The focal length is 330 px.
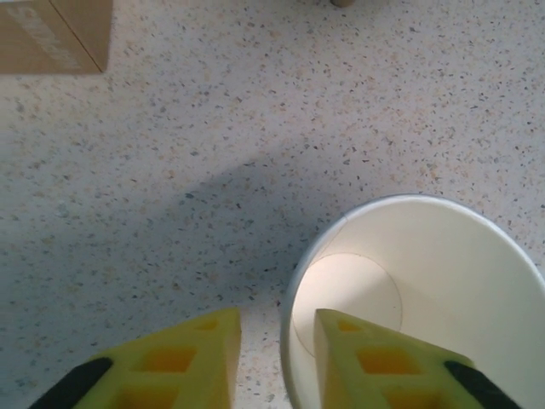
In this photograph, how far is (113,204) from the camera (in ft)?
0.628

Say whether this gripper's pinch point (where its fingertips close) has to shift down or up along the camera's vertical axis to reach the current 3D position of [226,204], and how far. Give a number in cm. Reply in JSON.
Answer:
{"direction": "up", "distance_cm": 3.4}

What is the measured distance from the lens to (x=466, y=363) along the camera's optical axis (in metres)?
0.062

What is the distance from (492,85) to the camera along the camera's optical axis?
223 millimetres

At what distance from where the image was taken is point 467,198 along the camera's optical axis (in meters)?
0.205

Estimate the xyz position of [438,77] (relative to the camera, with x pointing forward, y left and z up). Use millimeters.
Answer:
(222, -112, 86)

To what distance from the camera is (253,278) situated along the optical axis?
18.7 cm

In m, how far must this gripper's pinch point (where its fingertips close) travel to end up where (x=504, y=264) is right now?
0.079

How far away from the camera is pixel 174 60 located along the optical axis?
0.699ft

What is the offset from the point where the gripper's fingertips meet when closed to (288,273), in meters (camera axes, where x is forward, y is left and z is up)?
(0.096, -0.008, -0.005)

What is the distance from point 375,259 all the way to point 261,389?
0.304 ft

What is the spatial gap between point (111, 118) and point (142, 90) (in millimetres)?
26

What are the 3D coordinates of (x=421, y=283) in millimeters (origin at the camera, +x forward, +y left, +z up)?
(161, -73, -39)

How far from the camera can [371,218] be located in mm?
119

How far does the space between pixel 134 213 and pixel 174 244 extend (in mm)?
30

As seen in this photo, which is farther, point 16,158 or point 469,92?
point 469,92

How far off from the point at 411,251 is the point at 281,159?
9.3 centimetres

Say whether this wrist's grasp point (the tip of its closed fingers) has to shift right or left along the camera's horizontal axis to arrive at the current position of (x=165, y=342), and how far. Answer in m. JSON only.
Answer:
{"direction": "left", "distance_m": 0.024}

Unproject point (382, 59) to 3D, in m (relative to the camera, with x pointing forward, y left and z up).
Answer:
(0.222, -0.074, 0.098)

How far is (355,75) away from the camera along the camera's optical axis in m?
0.218

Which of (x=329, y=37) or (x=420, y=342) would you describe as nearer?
(x=420, y=342)

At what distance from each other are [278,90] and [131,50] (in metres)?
0.099

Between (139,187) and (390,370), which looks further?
(139,187)

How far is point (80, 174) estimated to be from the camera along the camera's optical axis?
0.194 m

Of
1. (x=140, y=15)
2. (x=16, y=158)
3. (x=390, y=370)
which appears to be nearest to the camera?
(x=390, y=370)

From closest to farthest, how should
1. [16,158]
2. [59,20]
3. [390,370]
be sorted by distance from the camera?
[390,370]
[59,20]
[16,158]

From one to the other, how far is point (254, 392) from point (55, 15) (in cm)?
21.5
